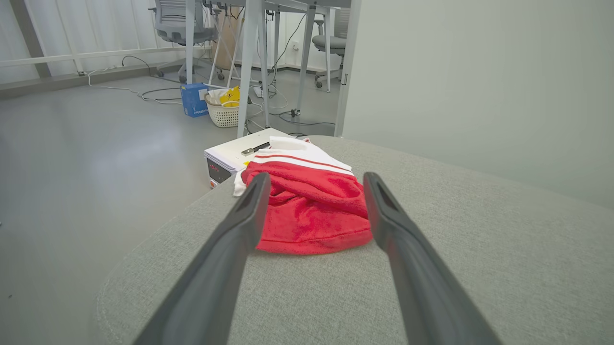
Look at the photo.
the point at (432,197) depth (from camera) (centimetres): 34.6
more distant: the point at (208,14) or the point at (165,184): point at (208,14)
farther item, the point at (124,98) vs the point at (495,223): point at (124,98)
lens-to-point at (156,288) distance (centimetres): 23.2
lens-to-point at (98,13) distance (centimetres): 203.3
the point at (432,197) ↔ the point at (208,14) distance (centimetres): 271.4
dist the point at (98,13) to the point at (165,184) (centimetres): 224.5
